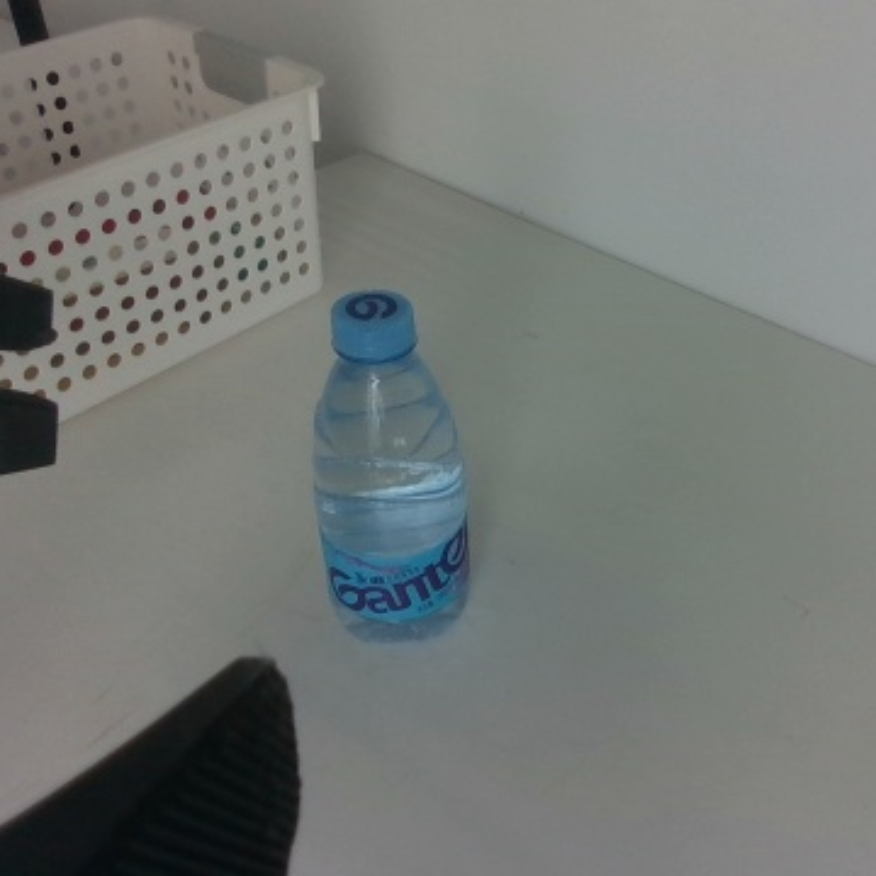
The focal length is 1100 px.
Tell me the along-axis distance from the gripper's tips to the bottle at pixel (390, 485). Reply in plain English.
=> About 30.3cm along the axis.
Determine whether the gripper is lined up with the cap at pixel (373, 315) to a tolerance of 4.7cm.
=> Nope
Quick one: lateral offset from the jaws to the bottle at pixel (390, 485)? Reply in plain English.
=> Estimate: 8.0cm to the left.
